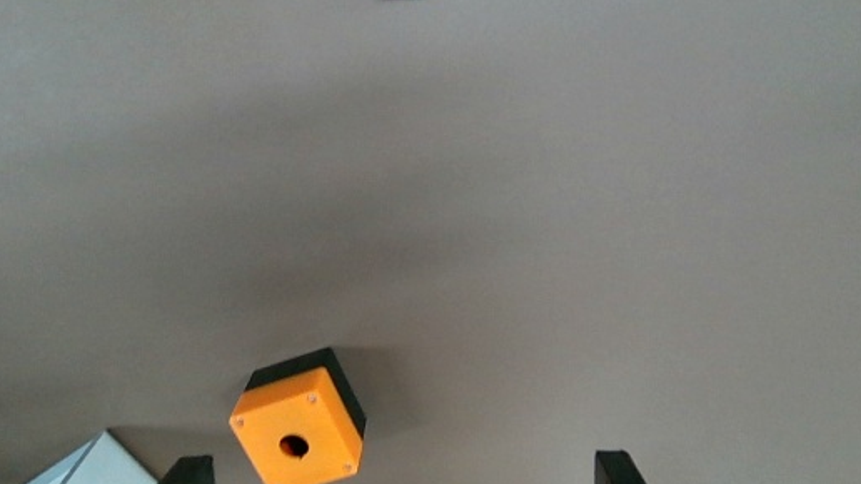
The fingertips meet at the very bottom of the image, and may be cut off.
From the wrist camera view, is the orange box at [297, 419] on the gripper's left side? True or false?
true
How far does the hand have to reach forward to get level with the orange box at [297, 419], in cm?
28.8 cm
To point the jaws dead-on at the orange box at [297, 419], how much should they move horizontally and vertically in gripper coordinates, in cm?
9.4 cm to the left / 11.0 cm down
